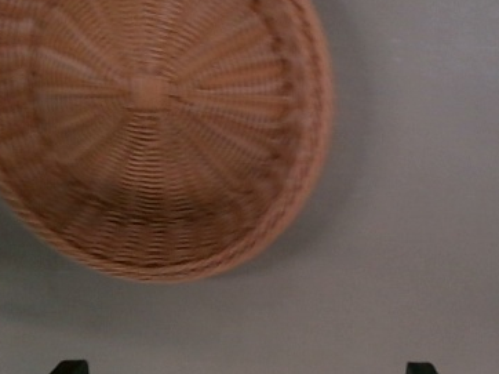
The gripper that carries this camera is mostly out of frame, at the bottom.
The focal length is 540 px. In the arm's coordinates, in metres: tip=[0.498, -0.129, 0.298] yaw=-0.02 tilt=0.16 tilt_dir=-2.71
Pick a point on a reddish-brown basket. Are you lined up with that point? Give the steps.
Reddish-brown basket: at (145, 71)
Spot straight below the gripper: (327, 175)
Error right in the picture ≈ -0.144 m
Error up in the picture ≈ 0.087 m
Picture right, in the arm's axes = (cos(yaw), sin(yaw)) = (cos(-0.02), sin(-0.02)) = (1.000, -0.020)
Picture up, in the arm's axes = (-sin(yaw), cos(yaw)) = (0.020, 1.000)
Move = error right × picture right + error up × picture up = -0.144 × (1.000, -0.020) + 0.087 × (0.020, 1.000) = (-0.142, 0.090) m
Goal = tip + move = (0.498, -0.129) + (-0.142, 0.090) = (0.356, -0.039) m
Length of the move = √((-0.142)² + 0.090²) = 0.168 m
Lined up (within 0.02 m)? 0.168 ≥ 0.02, so no
